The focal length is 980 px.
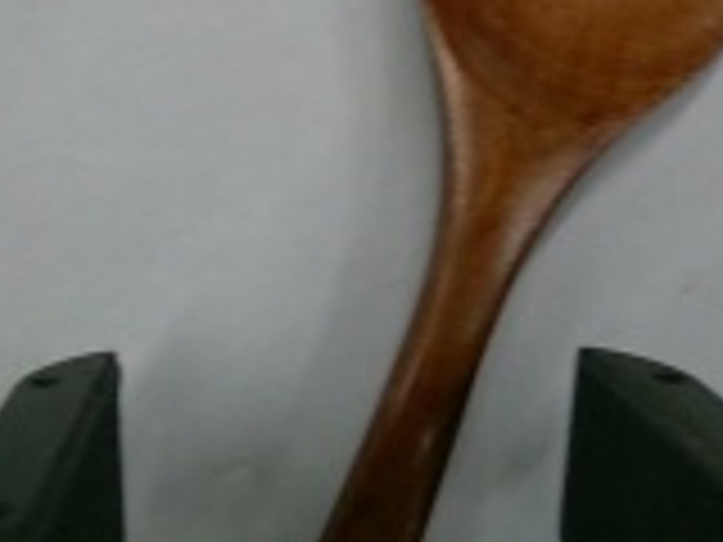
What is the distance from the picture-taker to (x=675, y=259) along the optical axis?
0.400 feet

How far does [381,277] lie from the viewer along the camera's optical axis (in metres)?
0.118

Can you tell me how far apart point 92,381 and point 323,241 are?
3.9 cm

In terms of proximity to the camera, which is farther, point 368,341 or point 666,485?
point 368,341

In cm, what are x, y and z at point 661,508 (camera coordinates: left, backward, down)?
(-2.5, -8.3, 2.0)

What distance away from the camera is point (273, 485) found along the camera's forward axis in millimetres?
117

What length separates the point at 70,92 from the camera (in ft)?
0.373

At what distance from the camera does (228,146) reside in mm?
116

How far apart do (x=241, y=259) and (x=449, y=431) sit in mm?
32

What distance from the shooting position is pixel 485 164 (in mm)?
116

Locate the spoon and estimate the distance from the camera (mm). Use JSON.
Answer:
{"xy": [503, 151], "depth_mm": 116}

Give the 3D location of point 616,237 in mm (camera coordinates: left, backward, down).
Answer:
(-30, -121, -4)

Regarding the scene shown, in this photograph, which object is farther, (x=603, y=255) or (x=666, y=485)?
(x=603, y=255)

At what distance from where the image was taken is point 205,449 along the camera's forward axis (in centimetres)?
11.6

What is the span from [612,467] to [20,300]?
69 mm

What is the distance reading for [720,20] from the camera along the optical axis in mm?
118
